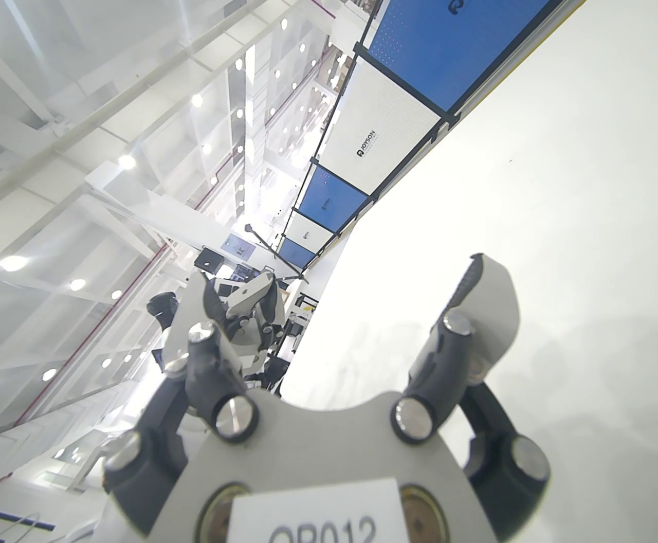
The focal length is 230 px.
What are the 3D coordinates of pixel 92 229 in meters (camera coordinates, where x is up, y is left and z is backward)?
(0.407, 4.013, -3.657)

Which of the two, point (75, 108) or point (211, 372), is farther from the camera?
point (75, 108)

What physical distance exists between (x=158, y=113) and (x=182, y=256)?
8.606 ft

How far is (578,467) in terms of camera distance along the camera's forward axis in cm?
10.0

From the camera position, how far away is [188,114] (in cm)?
386.2

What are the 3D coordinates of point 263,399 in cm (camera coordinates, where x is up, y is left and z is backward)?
(-4.0, 2.2, -6.3)

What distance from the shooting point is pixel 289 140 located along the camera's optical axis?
539.9 cm

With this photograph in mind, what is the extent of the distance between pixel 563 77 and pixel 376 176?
8.379 feet

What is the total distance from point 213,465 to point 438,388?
59mm

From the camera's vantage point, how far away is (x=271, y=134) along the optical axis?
5.272m

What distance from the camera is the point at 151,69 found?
3.275m

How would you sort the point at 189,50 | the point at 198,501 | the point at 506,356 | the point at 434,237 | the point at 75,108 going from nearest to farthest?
the point at 198,501, the point at 506,356, the point at 434,237, the point at 75,108, the point at 189,50

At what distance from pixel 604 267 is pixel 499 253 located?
75mm

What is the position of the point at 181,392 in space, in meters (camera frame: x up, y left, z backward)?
(-0.046, 0.054, -0.076)

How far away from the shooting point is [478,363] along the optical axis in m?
0.075

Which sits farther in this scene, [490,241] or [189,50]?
[189,50]

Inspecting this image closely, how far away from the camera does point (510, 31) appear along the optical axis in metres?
1.544

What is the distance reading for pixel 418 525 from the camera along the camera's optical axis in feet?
0.147

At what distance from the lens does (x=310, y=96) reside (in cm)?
537.2

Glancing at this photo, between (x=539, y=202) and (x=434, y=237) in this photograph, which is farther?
(x=434, y=237)

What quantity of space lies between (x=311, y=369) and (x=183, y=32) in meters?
5.128

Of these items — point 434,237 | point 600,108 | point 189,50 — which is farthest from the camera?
point 189,50

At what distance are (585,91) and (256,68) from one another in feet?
17.960
